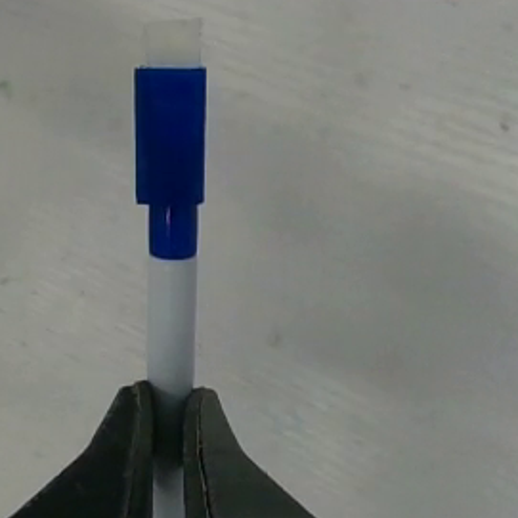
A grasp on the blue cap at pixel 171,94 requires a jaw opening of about 11 millimetres.
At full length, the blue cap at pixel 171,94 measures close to 32 millimetres.
